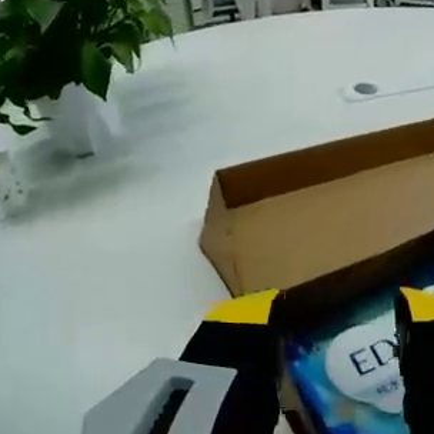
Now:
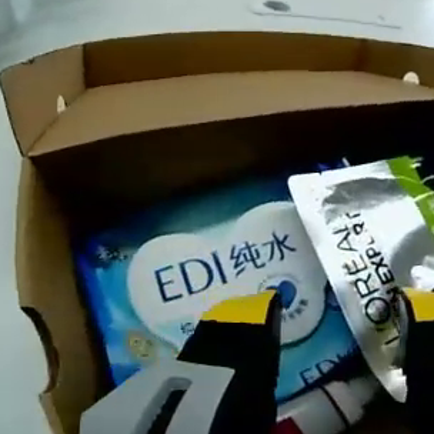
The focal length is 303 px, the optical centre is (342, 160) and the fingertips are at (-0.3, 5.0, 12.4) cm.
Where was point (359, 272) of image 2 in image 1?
out of view
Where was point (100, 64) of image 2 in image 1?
[236, 190]
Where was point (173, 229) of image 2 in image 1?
[357, 321]
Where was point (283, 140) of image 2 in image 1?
[430, 239]
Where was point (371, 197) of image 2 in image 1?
out of view
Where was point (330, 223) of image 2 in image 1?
out of view
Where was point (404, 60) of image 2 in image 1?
out of view
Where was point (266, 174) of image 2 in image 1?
[421, 263]
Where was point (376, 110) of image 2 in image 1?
out of view
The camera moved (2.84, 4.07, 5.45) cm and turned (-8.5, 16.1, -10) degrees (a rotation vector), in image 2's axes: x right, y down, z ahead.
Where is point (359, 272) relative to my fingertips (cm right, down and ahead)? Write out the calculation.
In image 1: out of view, so can't triangulate
Depth ≈ 12.8 cm
Right of the camera ≈ 0.8 cm
Down from the camera ≈ 5.0 cm
Offset = (right, down, depth) − fingertips = (0.8, 5.0, 12.8) − (-0.3, 5.0, 12.4) = (1.1, 0.0, 0.4) cm
Between the fingers? yes
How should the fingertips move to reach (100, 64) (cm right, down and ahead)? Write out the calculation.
In image 1: (236, 190)
Lens distortion: too large to triangulate
Depth ≈ 17.9 cm
Right of the camera ≈ -19.7 cm
Down from the camera ≈ -7.8 cm
Offset = (right, down, depth) − fingertips = (-19.7, -7.8, 17.9) − (-0.3, 5.0, 12.4) = (-19.4, -12.8, 5.5) cm
Between the fingers? no
